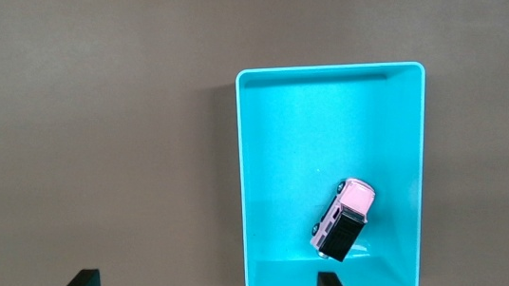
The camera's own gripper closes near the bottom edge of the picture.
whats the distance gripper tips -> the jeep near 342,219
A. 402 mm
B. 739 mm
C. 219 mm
A.
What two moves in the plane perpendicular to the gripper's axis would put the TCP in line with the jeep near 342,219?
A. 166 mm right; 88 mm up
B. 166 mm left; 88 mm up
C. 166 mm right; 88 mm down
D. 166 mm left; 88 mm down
C.
